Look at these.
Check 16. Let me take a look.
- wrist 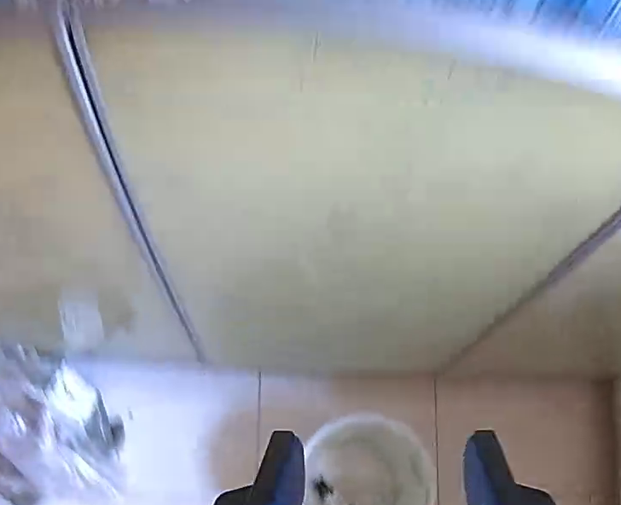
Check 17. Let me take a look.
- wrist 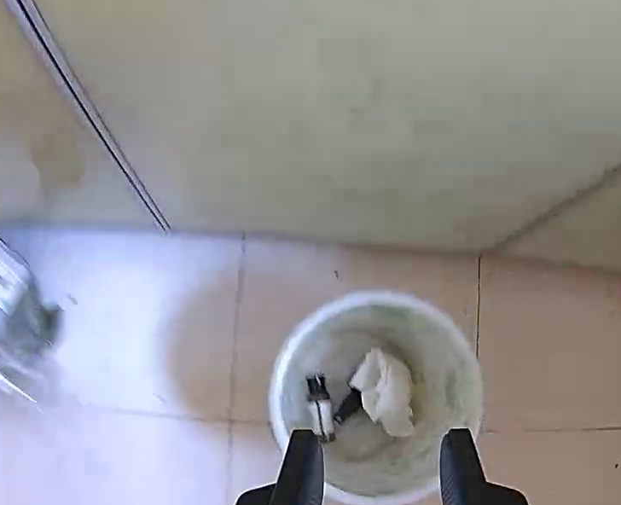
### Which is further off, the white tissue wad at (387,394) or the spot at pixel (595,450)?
The spot at pixel (595,450) is further away.

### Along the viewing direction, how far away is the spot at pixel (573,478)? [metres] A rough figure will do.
Roughly 0.53 m from the viewpoint.

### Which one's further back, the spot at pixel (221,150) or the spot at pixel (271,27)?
The spot at pixel (221,150) is further away.

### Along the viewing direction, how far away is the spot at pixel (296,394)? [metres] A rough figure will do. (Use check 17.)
Roughly 0.44 m.

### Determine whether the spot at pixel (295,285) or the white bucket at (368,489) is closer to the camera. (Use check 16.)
The nearer one is the spot at pixel (295,285).

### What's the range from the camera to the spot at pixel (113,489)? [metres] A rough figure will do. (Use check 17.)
Around 0.51 m.

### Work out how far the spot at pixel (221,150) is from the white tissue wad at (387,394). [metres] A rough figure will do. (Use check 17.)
They're about 0.23 m apart.

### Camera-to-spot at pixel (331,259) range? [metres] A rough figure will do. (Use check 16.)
I'd estimate 0.44 m.

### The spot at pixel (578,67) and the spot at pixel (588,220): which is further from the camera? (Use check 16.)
It would be the spot at pixel (588,220).

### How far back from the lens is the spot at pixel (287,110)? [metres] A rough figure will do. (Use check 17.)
The spot at pixel (287,110) sits about 0.31 m away.

